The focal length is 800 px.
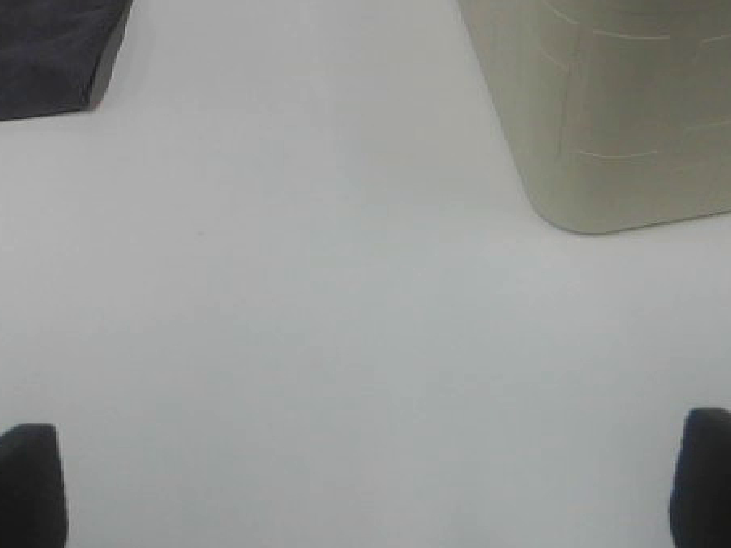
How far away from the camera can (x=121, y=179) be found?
44.4cm

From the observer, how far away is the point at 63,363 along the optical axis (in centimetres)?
38.1

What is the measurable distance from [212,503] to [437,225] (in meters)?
0.175

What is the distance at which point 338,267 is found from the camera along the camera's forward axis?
0.403m

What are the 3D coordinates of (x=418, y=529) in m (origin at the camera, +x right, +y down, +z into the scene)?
(0.021, 0.103, 0.328)

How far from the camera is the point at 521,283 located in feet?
1.278

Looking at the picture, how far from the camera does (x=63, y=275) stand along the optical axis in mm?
410

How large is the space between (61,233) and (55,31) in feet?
0.506

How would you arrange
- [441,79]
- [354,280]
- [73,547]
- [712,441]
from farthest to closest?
[441,79], [354,280], [73,547], [712,441]

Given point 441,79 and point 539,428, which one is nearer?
point 539,428

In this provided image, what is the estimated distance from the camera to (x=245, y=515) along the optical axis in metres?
0.335

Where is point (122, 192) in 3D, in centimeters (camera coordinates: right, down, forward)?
(-13.2, -4.5, 43.9)

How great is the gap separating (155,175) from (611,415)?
0.879ft

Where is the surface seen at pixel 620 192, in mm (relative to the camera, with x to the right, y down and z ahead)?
(115, -37, 363)

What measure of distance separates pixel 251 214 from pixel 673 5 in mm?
234

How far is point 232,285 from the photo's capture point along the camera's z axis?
15.76 inches

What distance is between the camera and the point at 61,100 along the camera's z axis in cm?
47.5

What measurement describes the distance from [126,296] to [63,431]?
0.073 meters

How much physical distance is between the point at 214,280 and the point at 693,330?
228 millimetres

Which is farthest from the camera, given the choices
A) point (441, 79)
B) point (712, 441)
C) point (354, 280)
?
point (441, 79)

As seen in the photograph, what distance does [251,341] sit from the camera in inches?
15.02

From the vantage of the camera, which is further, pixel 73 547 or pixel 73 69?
pixel 73 69
